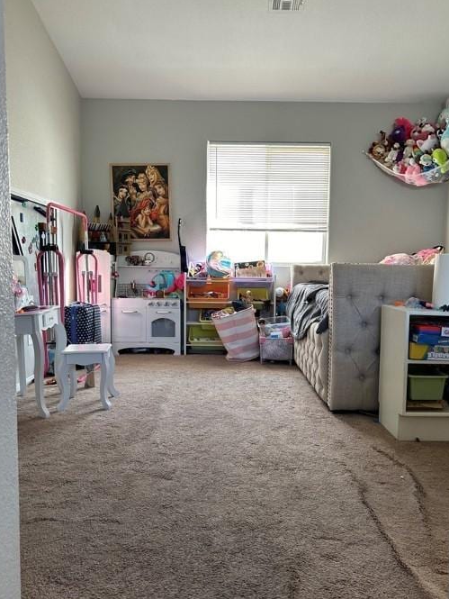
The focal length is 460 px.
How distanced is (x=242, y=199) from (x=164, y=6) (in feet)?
6.60

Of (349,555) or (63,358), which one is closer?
(349,555)

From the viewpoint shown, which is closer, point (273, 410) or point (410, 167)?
point (273, 410)

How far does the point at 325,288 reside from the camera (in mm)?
3644

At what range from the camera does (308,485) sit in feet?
5.93

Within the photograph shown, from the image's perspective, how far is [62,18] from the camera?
3.75 metres

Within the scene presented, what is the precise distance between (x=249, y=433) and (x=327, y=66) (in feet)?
11.6

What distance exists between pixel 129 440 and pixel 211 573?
1.13m

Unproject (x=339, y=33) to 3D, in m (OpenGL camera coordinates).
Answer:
(0.94, 2.17, -3.80)

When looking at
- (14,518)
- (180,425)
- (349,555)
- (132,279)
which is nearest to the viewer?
(14,518)

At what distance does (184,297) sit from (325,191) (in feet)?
6.35

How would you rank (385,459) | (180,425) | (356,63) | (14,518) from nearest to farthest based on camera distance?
(14,518) < (385,459) < (180,425) < (356,63)

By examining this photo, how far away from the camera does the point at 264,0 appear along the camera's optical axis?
3.43 metres

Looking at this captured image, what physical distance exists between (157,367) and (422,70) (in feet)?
12.2

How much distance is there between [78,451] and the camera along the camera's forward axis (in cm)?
216

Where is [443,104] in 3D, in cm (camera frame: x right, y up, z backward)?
(232, 206, -488)

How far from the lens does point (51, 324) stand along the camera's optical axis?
111 inches

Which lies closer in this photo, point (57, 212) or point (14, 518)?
point (14, 518)

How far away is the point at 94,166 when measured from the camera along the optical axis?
5.08 meters

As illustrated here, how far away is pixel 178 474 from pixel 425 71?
170 inches

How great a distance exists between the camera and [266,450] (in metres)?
2.17

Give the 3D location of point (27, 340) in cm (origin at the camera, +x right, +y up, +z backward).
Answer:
(-146, -31, -344)

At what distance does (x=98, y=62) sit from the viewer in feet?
14.4
